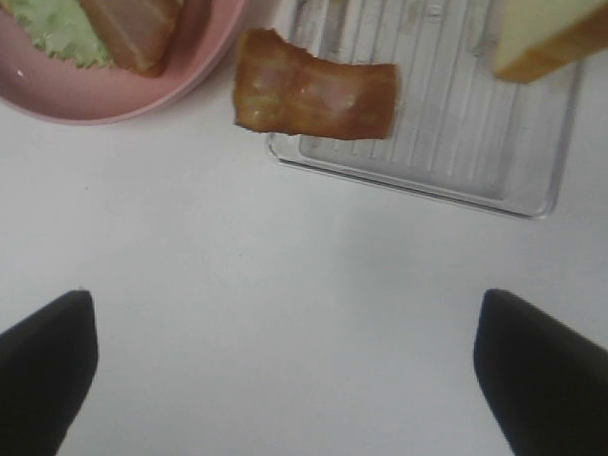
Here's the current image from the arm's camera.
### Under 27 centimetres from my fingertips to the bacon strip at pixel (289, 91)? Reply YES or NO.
YES

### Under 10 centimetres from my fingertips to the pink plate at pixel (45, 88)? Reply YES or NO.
NO

